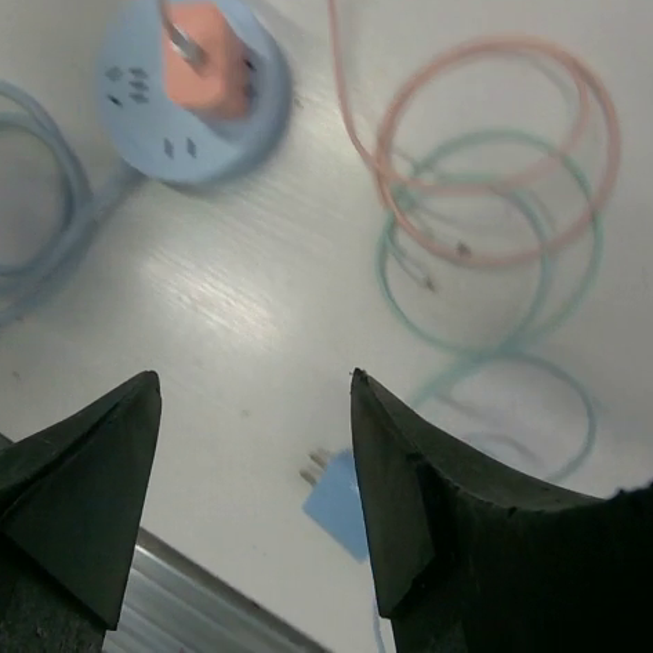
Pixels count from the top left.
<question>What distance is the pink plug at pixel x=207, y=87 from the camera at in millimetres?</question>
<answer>236mm.</answer>
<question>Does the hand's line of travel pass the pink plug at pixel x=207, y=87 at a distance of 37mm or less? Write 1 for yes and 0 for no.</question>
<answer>1</answer>
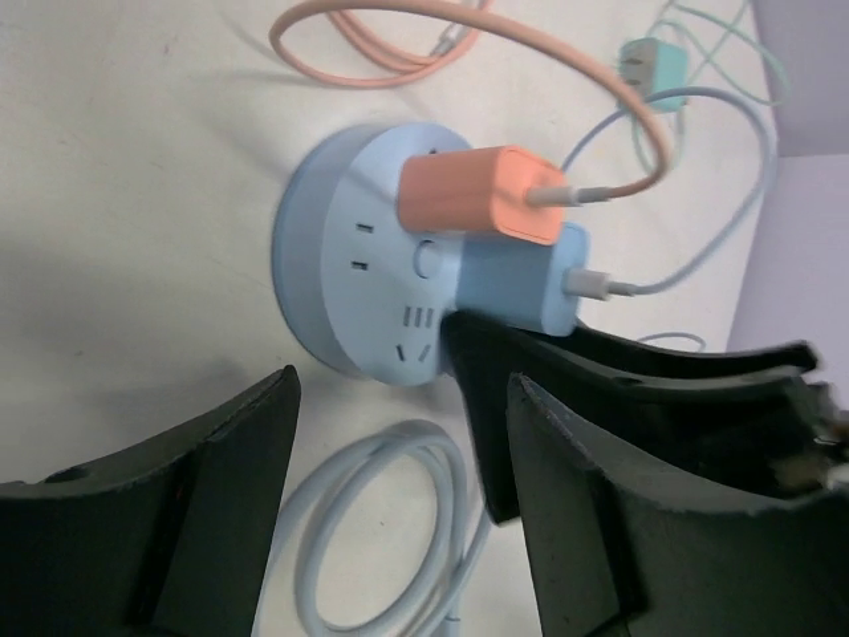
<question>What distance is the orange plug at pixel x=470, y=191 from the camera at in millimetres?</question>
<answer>159mm.</answer>
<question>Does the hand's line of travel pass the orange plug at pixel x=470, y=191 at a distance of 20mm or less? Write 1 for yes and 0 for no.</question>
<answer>0</answer>
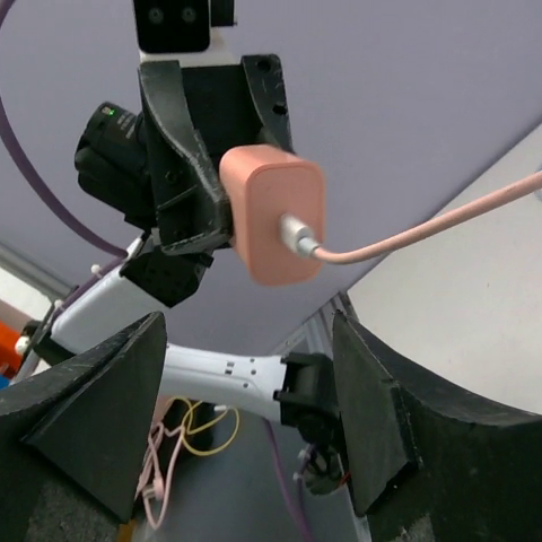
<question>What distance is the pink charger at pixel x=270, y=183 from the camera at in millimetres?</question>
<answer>156mm.</answer>
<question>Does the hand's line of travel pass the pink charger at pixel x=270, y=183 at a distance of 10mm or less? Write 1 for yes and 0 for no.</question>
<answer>0</answer>
